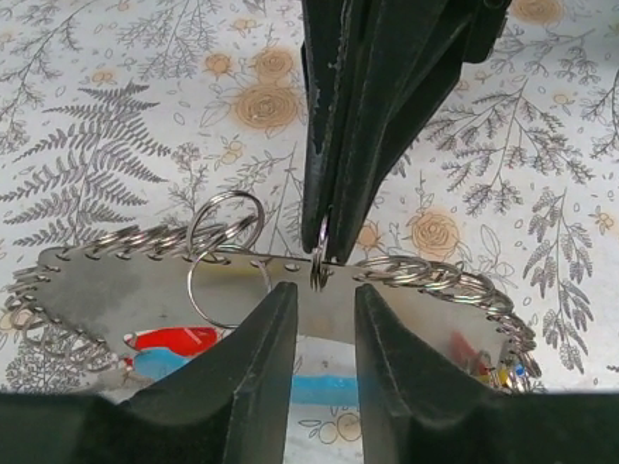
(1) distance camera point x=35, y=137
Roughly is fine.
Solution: About 36 centimeters
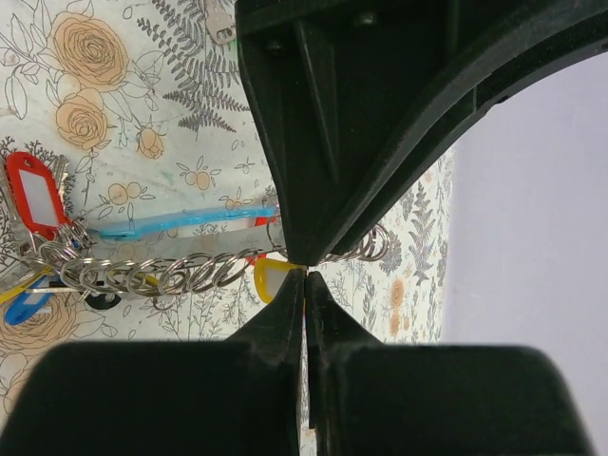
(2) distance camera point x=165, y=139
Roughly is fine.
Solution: About 24 centimeters
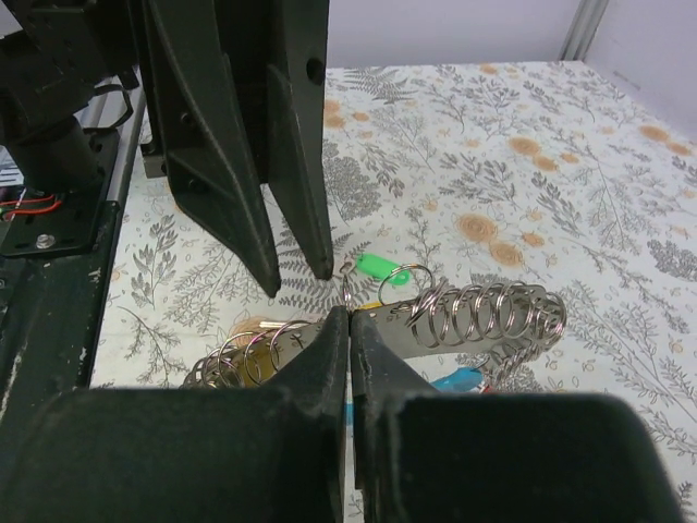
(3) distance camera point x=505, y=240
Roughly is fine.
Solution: About 41 centimeters
